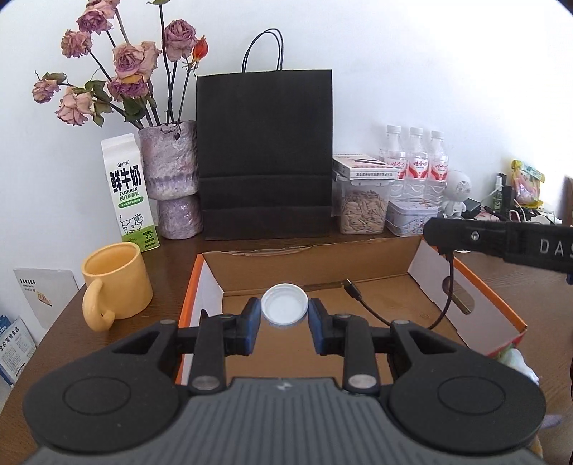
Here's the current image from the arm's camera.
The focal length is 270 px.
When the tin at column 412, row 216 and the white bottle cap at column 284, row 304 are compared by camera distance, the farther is the tin.
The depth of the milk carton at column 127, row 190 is forty-three centimetres.
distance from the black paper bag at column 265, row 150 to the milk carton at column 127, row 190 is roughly twenty-seven centimetres
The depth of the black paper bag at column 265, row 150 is forty-seven centimetres.
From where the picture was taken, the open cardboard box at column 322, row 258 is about thirty-six centimetres away.
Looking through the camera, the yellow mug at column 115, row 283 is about twenty-nine centimetres away.
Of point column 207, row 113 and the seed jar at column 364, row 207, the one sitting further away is the seed jar at column 364, row 207.
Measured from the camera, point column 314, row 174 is forty-nine centimetres away.
